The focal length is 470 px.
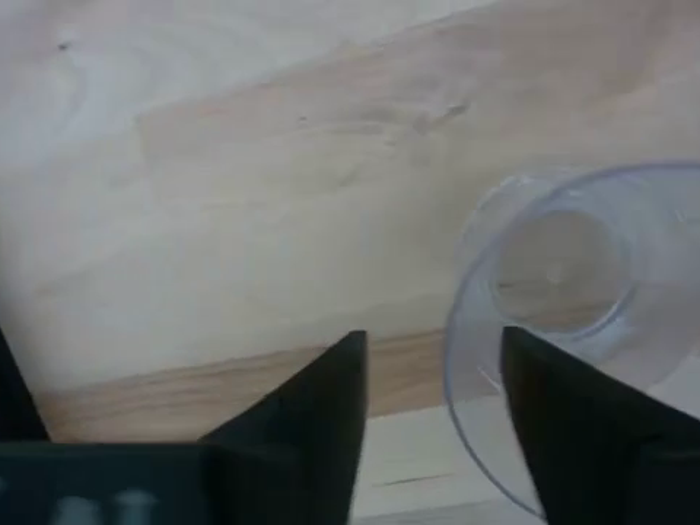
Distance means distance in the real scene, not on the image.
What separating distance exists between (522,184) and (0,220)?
0.667ft

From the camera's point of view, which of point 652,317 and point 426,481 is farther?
point 426,481

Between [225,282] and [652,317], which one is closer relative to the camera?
[652,317]

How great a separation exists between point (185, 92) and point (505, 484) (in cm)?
19.3

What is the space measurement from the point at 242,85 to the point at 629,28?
0.130 m

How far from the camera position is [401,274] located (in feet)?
0.569

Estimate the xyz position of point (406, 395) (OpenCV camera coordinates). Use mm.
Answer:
(22, 52, 183)

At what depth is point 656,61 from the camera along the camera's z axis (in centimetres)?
14.3

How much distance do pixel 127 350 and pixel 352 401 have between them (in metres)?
0.150

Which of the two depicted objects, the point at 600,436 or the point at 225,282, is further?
the point at 225,282

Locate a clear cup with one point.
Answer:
(617, 293)

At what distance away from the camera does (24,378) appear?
215 millimetres

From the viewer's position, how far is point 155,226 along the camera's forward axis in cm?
18.8

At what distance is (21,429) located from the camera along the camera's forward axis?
213 mm

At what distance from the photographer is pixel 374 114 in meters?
0.164

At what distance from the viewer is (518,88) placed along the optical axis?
0.503 ft

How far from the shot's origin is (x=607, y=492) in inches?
2.38

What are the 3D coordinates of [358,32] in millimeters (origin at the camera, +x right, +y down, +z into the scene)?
(3, -77, 160)
